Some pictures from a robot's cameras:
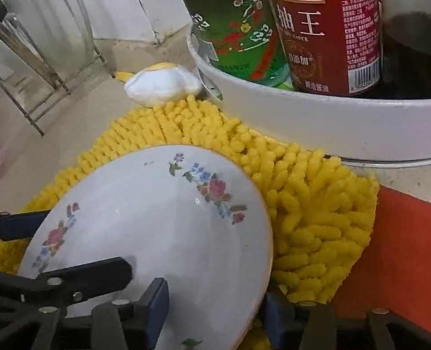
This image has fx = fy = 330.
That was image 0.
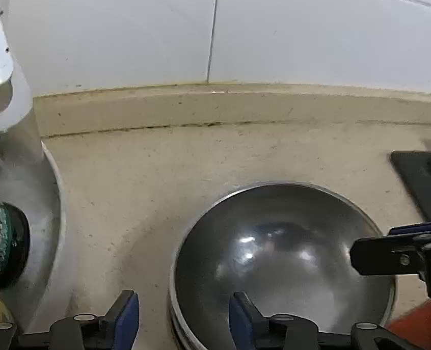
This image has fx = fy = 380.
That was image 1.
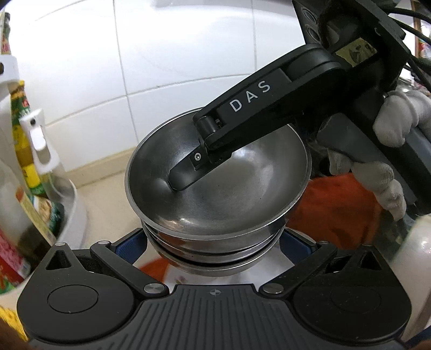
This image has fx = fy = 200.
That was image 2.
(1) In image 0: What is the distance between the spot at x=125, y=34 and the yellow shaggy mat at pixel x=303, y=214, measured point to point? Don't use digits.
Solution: Thirty-one centimetres
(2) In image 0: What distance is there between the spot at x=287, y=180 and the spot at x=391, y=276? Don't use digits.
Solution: Eight centimetres
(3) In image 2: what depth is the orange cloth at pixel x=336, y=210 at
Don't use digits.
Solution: Twenty-one centimetres
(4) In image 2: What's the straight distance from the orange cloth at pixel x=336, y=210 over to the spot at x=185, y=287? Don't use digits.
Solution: Twenty-two centimetres
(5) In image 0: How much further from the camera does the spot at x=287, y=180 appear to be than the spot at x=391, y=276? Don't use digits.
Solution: Three centimetres
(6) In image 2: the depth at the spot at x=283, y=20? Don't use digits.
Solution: Forty centimetres
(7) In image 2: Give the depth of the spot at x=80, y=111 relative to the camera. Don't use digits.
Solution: Thirty-three centimetres
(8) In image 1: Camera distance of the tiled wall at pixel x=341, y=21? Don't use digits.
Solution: Thirty-six centimetres
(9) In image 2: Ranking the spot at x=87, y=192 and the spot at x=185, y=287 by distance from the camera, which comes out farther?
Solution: The spot at x=87, y=192
